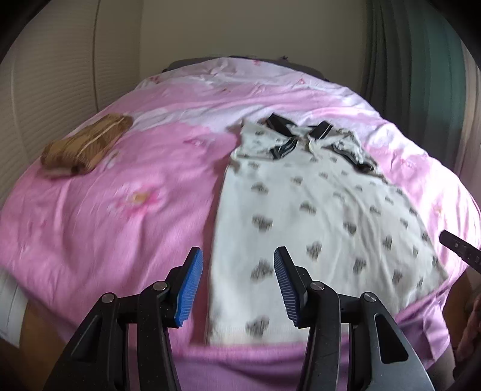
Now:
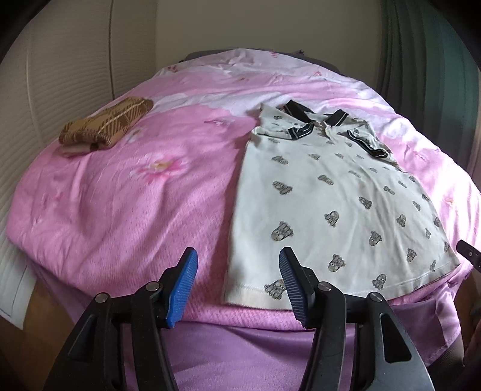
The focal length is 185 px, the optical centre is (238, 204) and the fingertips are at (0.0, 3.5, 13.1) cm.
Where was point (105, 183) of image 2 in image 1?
[85, 217]
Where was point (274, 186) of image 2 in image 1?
[254, 221]
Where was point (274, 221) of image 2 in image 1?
[253, 260]
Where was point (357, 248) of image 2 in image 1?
[341, 278]
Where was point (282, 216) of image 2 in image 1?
[262, 253]
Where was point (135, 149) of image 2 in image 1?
[112, 179]
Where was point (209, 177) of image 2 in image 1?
[186, 212]
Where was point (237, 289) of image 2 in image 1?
[218, 331]
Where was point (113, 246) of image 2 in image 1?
[98, 285]
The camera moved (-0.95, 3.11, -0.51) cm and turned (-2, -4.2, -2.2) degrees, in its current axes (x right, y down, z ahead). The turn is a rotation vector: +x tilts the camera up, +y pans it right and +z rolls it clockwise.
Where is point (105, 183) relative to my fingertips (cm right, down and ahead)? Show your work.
Same point in image 1: (85, 217)
Lens distortion: too large to triangulate
Depth ≈ 20.4 cm
Right of the camera ≈ -18.1 cm
Down from the camera ≈ -2.8 cm
From the fingertips = (right, down, depth) − fingertips = (-18.1, -2.8, 20.4) − (0.0, 3.5, 13.1) = (-18.1, -6.3, 7.3) cm
Is that point where the fingertips would close? no
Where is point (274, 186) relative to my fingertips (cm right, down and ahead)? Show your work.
Same point in image 1: (254, 221)
Lens distortion: small
Corrected for the turn = (254, 221) rotated by (2, 4.2, 2.2) degrees = (267, 215)
Parallax in y = 215 − 186 = 29 px
Pixels from centre = 215 − 204 = 11 px
Depth = (focal length × move down − pixels from centre × move ahead) ÷ parallax = (185 × 3.11 − 11 × (-0.51)) ÷ 29 = (575.35 − (-5.61)) ÷ 29 = 580.96 ÷ 29 = 20.0 cm
Right of the camera = (x − centre x) × depth ÷ focal length = (274 − 238) × 20.0 ÷ 185 = 3.9 cm
Down from the camera = (y − centre y) × depth ÷ focal length = (186 − 204) × 20.0 ÷ 185 = -1.9 cm
From the fingertips = (right, down, depth) − fingertips = (3.9, -1.9, 20.0) − (0.0, 3.5, 13.1) = (3.9, -5.4, 6.9) cm
Is that point where the fingertips would close? no
